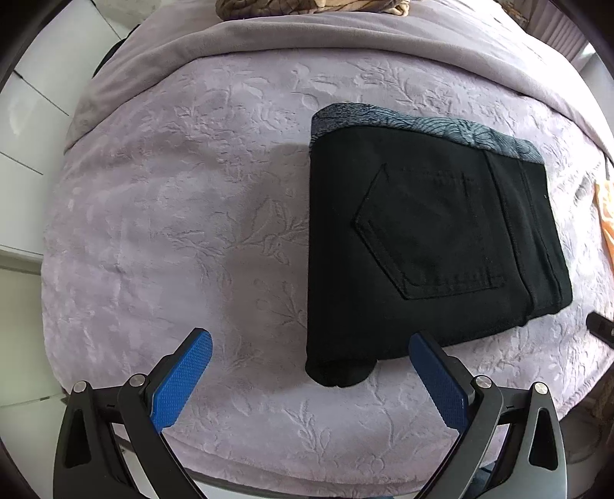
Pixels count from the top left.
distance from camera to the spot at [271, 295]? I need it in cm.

roughly 20.3 centimetres

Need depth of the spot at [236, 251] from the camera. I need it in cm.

roughly 21.1 centimetres

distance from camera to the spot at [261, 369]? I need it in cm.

roughly 19.1 centimetres

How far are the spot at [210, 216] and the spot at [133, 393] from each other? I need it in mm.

roughly 190 millimetres

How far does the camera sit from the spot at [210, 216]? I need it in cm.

roughly 21.8 centimetres

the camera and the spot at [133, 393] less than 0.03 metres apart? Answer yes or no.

no

